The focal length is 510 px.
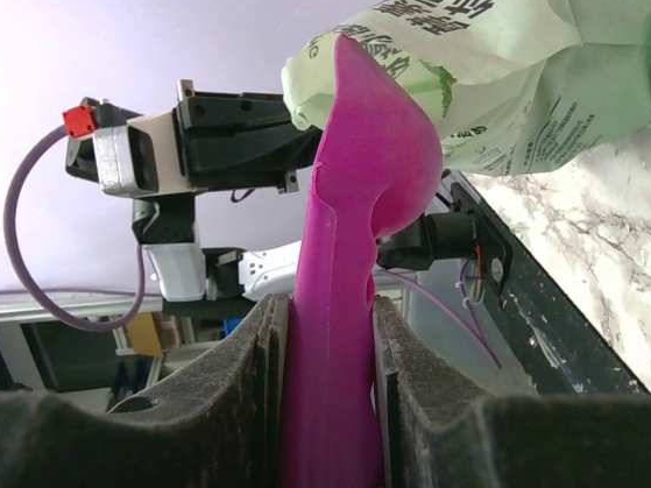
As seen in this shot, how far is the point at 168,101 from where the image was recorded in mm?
825

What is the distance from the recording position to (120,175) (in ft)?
1.076

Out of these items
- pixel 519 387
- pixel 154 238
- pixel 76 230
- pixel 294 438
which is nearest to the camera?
pixel 294 438

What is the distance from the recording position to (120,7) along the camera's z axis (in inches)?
29.64

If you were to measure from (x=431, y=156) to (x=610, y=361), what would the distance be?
32.5cm

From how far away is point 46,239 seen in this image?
0.927 m

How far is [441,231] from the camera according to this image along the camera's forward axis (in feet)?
2.114

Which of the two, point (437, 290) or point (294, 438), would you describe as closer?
point (294, 438)

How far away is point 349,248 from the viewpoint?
0.144 meters

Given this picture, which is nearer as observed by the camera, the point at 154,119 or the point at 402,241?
the point at 154,119

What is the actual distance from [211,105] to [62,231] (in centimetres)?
68.4

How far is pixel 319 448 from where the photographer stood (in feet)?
0.335

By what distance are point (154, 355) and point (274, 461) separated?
309.2 centimetres

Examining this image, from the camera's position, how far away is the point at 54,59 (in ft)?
2.566

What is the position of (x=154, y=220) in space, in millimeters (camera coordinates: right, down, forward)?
(-160, -22, 484)

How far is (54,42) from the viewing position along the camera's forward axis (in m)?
0.770

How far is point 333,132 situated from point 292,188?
245 millimetres

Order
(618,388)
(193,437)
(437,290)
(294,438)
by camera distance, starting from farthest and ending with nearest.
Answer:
1. (437,290)
2. (618,388)
3. (294,438)
4. (193,437)

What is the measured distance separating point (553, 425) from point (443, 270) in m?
0.799

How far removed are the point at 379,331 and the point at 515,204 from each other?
0.490 m

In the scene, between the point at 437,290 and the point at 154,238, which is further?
the point at 437,290

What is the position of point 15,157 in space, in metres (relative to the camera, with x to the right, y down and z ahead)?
(-0.509, -0.142, 0.850)

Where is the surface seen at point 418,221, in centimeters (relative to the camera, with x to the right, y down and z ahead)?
(11.8, -2.8, 63.5)
